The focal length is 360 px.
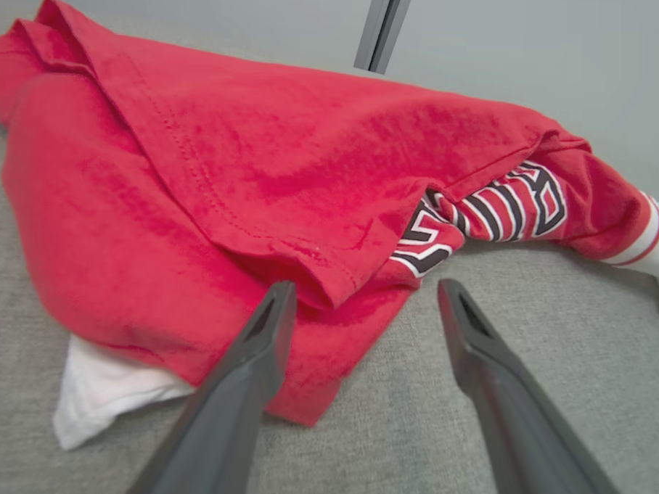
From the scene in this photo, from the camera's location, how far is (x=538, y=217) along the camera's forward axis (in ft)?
0.573

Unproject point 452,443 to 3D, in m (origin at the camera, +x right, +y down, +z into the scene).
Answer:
(0.044, 0.072, 0.121)

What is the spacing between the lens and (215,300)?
108 mm

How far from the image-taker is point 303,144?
0.524 ft

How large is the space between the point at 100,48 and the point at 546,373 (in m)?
0.239

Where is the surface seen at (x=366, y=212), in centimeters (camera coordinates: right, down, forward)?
(1.7, -1.5, 15.7)

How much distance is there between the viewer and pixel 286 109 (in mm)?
165

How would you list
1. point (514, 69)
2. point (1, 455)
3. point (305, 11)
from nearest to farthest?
point (1, 455) < point (305, 11) < point (514, 69)

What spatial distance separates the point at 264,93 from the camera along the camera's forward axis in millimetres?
167

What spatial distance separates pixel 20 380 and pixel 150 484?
0.254ft

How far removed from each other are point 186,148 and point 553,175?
0.179 meters

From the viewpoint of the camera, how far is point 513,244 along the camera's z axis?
0.206m

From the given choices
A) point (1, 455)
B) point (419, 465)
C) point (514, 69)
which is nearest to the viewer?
point (1, 455)

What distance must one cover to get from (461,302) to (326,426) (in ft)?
0.205

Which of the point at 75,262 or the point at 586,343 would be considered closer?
the point at 75,262

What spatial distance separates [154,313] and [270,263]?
36mm

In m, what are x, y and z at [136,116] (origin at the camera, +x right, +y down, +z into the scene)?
(-0.069, -0.047, 0.138)

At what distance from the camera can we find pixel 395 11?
598 millimetres

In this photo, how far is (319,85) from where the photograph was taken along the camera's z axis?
0.182 m

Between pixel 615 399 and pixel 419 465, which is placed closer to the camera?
pixel 419 465

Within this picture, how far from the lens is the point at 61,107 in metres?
0.133

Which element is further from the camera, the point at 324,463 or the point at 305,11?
the point at 305,11

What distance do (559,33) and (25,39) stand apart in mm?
812
